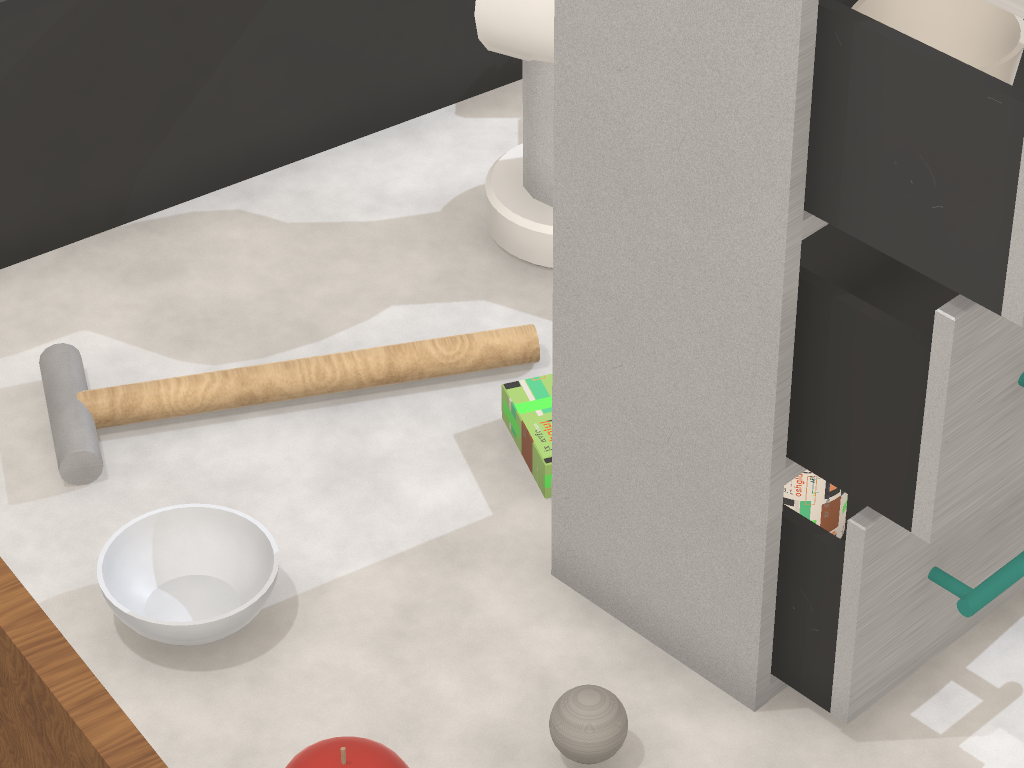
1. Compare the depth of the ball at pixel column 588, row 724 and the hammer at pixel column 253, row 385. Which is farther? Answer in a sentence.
I think the hammer.
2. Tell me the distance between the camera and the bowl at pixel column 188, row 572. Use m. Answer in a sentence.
That's 1.69 m.
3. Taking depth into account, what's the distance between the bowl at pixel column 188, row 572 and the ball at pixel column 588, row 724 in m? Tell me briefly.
About 0.28 m.
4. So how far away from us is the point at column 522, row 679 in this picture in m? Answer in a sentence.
It's roughly 1.62 m from the lens.
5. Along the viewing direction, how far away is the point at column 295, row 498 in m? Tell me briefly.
Depth: 1.74 m.
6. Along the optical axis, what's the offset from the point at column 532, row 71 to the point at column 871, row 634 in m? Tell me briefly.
-0.33 m, approximately.
